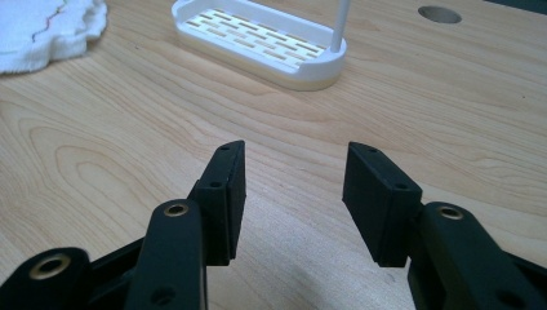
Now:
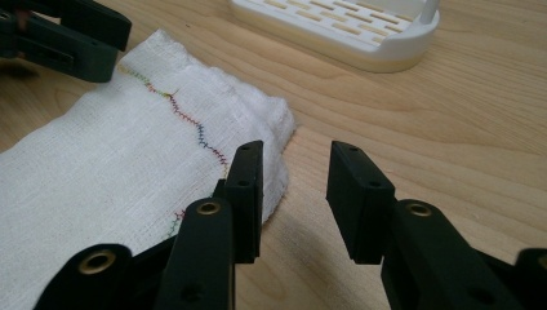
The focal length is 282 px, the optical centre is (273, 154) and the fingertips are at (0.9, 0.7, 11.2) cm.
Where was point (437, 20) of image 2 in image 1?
[344, 49]
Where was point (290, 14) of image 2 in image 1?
[229, 41]
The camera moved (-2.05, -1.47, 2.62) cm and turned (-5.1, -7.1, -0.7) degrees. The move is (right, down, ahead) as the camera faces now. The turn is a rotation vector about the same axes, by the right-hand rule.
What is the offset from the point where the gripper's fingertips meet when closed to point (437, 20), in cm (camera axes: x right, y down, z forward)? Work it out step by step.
Match in image 1: (344, 49)
Lens distortion: small
Without the rotation = (344, 49) rotated by (5.1, 7.1, 0.7) degrees = (388, 15)
Disparity in x = 388 - 437 = -49 px
Pixels from centre = 388 - 273 = 115 px
Depth = (focal length * move right - pixels from centre * move ahead) / disparity = (282 * (-2.05) - 115 * 2.62) / (-49) = (-578.1 - 301.3) / (-49) = -879.4 / (-49) = 17.9 cm
Right of the camera ~ 10.6 cm
Down from the camera ~ -8.7 cm
From the fingertips = (right, down, depth) - fingertips = (10.6, -8.7, 17.9) - (0.9, 0.7, 11.2) = (9.7, -9.4, 6.7) cm
Between the fingers? no
